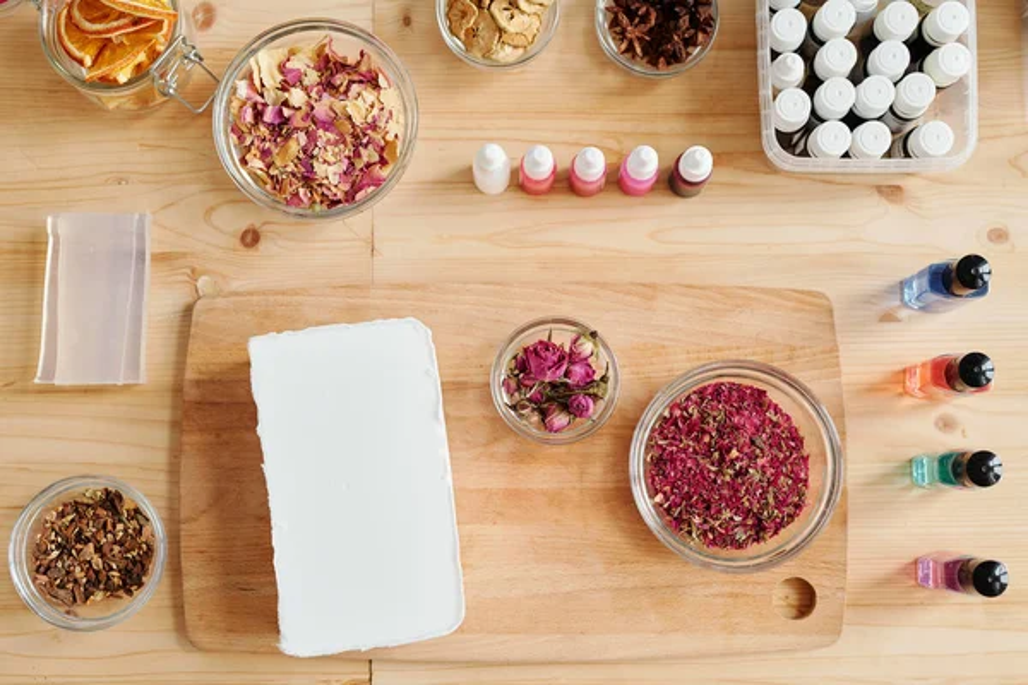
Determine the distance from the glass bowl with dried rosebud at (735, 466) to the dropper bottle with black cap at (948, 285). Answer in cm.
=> About 16.6 centimetres.
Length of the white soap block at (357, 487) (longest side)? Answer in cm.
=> Around 18.3 centimetres, longest side.
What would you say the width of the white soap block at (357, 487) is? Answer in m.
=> It's about 0.104 metres across.
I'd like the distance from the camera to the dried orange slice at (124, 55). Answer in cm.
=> 83.1 centimetres.
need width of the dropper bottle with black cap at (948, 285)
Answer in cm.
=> 2.7 centimetres wide.
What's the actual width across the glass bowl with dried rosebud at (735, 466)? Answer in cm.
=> That'd be about 12.4 centimetres.
